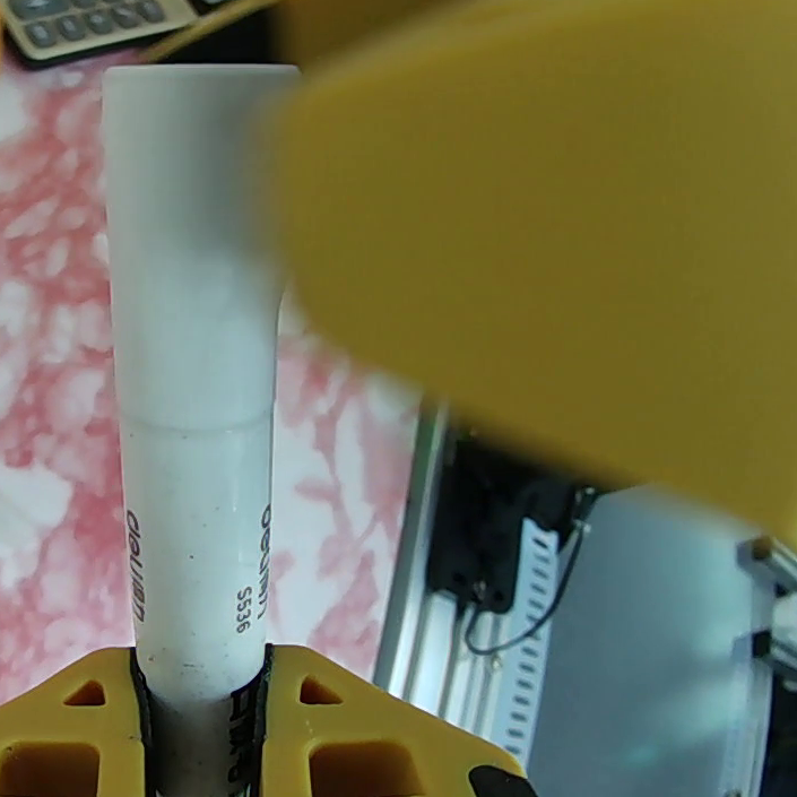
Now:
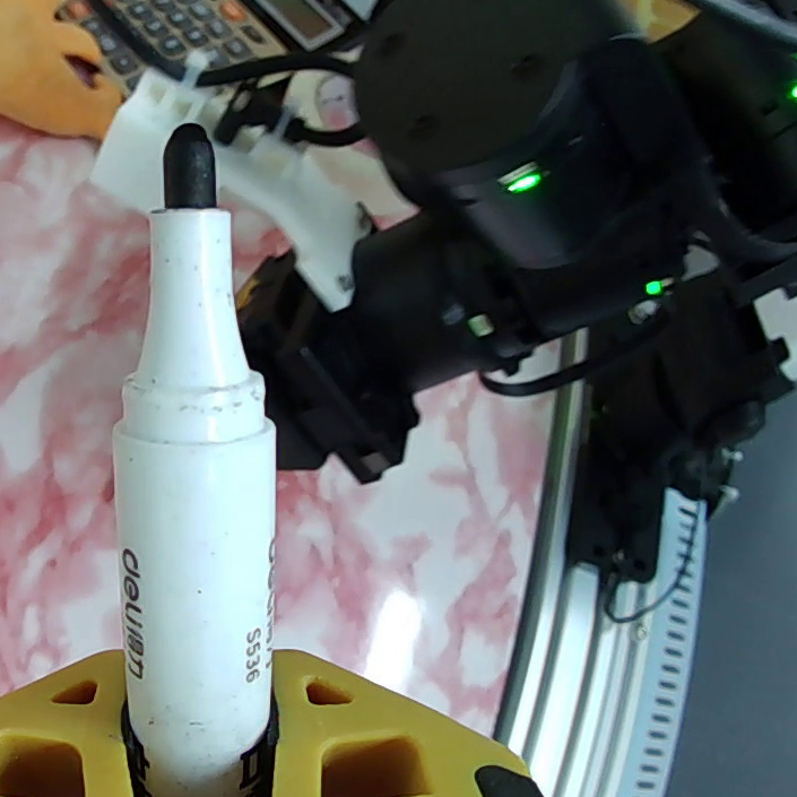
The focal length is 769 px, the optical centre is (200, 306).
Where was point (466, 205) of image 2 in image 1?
moved
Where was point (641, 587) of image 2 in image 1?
[498, 618]
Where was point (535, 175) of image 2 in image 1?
moved
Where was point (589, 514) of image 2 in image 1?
[452, 541]
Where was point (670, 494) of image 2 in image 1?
[527, 525]
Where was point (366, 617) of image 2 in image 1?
hidden
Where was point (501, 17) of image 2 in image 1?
moved
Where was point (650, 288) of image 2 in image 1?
moved
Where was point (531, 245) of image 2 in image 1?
moved
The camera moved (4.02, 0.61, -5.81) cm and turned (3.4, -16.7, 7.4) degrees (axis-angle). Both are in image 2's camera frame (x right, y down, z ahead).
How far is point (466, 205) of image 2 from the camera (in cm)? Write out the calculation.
In image 1: it moved, so can't triangulate
Estimated depth ≈ 15.7 cm
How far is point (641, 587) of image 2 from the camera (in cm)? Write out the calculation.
In image 1: (498, 618)
Lens distortion: too large to triangulate
Estimated depth ≈ 37.8 cm
